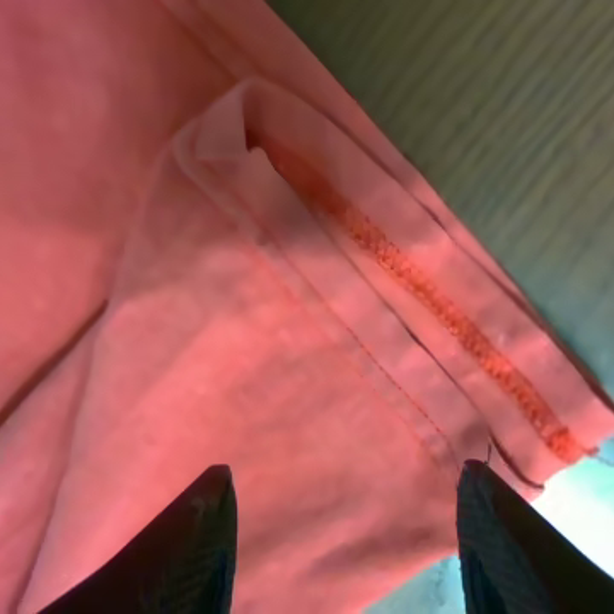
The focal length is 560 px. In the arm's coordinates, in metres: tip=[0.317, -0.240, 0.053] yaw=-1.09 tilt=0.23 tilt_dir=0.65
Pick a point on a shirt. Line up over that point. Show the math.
Shirt: at (314, 290)
Spot straight below the gripper: (352, 380)
Offset right in the image ≈ -0.011 m
Offset up in the image ≈ 0.026 m
Image right, in the arm's axes = (cos(yaw), sin(yaw)) = (cos(-1.09), sin(-1.09)) = (0.462, -0.887)
Image up, in the arm's axes = (-sin(yaw), cos(yaw)) = (0.887, 0.462)
Move = offset right × image right + offset up × image up = -0.011 × (0.462, -0.887) + 0.026 × (0.887, 0.462) = (0.018, 0.022) m
Target = tip + move = (0.317, -0.240) + (0.018, 0.022) = (0.335, -0.218) m
Distance to move = √(0.018² + 0.022²) = 0.028 m
Lined up already (within 0.02 m)? 0.028 ≥ 0.02, so no
